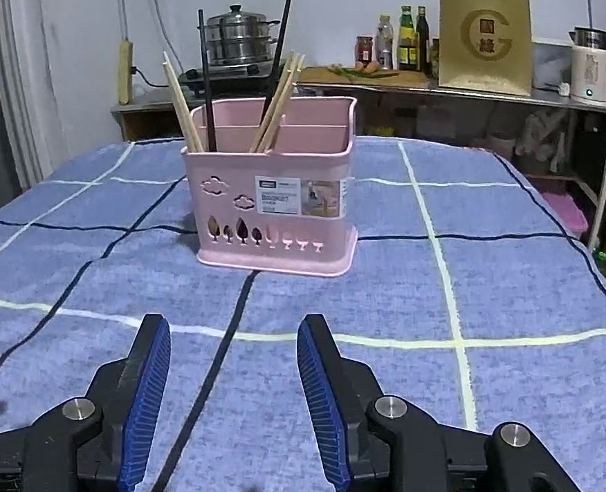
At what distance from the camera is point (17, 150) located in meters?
1.22

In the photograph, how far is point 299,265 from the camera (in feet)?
1.24

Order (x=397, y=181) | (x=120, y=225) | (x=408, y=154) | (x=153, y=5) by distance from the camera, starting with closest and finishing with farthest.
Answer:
(x=120, y=225) < (x=397, y=181) < (x=408, y=154) < (x=153, y=5)

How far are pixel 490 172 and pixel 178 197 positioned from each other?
44.6 cm

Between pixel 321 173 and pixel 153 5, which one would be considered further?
pixel 153 5

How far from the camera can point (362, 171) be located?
59.0 centimetres

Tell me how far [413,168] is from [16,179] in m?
1.74

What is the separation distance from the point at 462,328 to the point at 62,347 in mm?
304

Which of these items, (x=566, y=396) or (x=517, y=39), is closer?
(x=566, y=396)

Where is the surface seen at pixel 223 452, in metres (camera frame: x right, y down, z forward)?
(-0.041, 0.117, 0.218)

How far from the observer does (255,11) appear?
1.57 meters

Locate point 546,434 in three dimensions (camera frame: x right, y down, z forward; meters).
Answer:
(0.153, 0.114, 0.210)

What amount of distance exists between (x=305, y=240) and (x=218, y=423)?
180mm

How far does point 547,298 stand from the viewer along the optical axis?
0.32 meters

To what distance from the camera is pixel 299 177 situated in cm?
33.8

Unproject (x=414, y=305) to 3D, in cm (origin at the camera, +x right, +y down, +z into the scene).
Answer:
(8.9, 4.7, 33.0)

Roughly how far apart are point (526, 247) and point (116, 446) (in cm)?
41.7

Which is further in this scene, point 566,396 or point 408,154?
point 408,154

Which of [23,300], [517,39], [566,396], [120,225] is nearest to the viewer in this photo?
[566,396]

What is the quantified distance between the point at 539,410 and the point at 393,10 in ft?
5.30

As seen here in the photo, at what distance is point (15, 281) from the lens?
361 millimetres

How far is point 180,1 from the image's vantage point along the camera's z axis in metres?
1.60

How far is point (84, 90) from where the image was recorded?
1.22 metres
